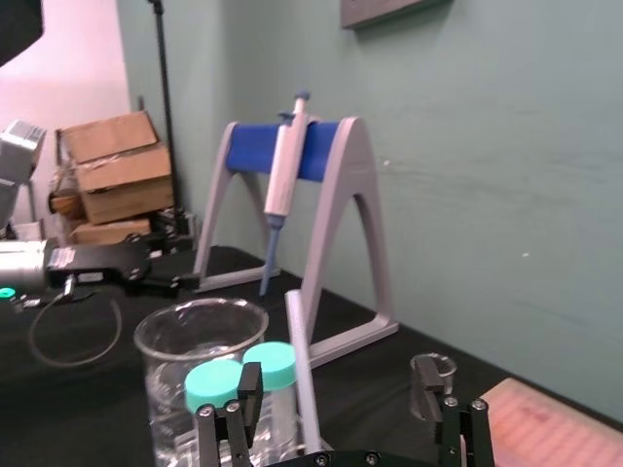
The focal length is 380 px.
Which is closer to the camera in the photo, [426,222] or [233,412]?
[233,412]

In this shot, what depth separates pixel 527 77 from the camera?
59.4cm

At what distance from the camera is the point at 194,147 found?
1.660 metres

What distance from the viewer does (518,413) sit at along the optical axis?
11.29 inches

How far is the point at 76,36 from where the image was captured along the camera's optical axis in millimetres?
2152

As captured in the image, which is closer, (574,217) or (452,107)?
(574,217)

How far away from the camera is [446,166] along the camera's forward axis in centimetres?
72.9

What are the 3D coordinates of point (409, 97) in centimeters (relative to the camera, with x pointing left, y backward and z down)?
(-18.8, -76.6, -28.5)

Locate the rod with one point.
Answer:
(300, 361)

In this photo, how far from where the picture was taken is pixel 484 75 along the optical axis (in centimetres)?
64.5

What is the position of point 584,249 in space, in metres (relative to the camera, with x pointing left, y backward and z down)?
(-0.406, -0.573, 0.015)

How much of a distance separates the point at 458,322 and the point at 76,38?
2.519 metres

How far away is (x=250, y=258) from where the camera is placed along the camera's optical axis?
81.6 cm

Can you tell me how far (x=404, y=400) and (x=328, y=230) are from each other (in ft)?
0.616

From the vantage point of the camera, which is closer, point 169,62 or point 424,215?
point 424,215

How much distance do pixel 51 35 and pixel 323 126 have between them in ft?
7.936

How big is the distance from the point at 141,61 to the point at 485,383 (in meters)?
2.304

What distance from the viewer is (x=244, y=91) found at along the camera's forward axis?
1.254 meters
